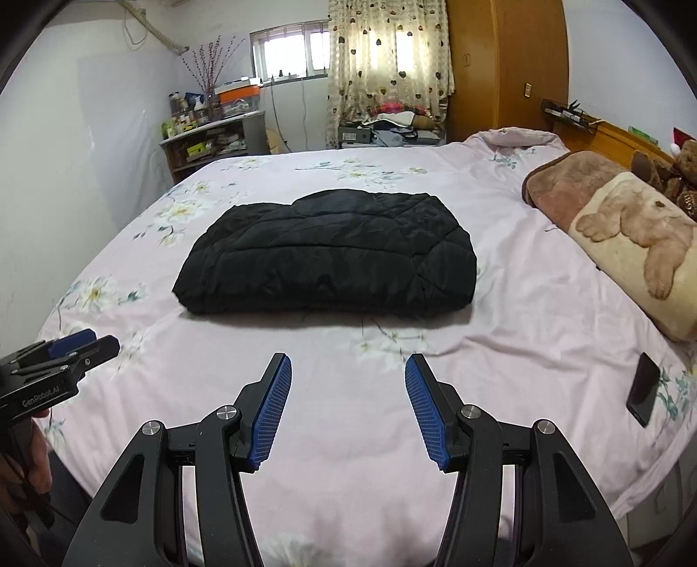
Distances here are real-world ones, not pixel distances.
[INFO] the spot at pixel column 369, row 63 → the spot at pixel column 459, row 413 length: 85.9 inches.
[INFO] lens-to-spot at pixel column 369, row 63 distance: 55.9 inches.
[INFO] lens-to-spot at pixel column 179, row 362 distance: 13.4 inches.
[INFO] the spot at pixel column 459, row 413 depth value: 2.9 inches.
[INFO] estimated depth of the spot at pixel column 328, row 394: 12.2 inches.
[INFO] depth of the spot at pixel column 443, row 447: 2.6 inches.
